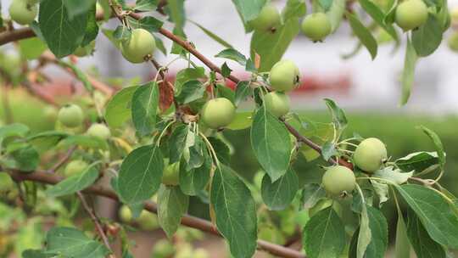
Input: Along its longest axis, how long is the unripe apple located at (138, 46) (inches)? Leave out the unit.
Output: 1.2
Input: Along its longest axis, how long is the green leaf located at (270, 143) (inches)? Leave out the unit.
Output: 2.4
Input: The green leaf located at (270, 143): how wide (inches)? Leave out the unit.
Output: 1.2
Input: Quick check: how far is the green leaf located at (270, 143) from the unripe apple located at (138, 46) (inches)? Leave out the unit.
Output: 5.5
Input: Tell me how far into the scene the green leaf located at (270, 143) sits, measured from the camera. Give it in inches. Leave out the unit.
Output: 34.7
